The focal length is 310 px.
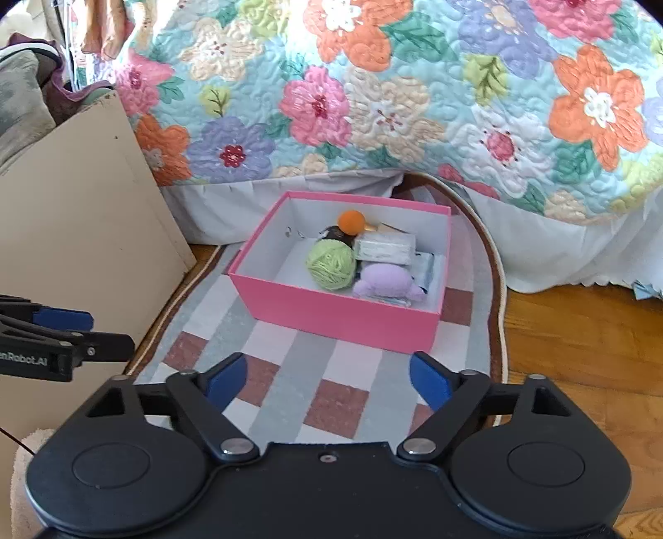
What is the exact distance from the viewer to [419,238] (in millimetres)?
498

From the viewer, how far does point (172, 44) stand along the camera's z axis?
373mm

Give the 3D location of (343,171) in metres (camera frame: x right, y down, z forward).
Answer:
(0.028, -0.206, 0.525)

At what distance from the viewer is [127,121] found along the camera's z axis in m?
0.36

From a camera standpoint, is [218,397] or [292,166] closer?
[218,397]

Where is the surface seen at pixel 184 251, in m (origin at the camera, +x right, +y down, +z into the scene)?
(-0.284, -0.071, 0.561)

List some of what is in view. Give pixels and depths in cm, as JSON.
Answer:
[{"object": "green yarn ball", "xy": [332, 264], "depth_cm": 44.1}, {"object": "floral quilt", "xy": [414, 91], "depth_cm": 32.0}, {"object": "beige board", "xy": [83, 216], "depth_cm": 33.4}, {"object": "orange felt ball", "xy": [351, 222], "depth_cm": 46.2}, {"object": "lilac soft toy", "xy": [388, 282], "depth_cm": 42.1}, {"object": "pink box", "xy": [332, 315], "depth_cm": 39.3}]

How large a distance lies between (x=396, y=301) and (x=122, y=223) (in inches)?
17.64

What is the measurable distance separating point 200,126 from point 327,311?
0.39m

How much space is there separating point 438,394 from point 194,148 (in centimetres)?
55.4

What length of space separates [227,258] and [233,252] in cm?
2.0

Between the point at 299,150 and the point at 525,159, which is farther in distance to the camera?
the point at 299,150

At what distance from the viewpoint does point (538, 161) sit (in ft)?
0.95

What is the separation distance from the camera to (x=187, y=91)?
1.328 feet

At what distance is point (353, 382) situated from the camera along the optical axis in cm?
39.5

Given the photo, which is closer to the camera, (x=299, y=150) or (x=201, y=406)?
(x=201, y=406)

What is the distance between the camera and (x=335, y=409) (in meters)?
0.37

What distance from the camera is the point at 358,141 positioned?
1.463 ft
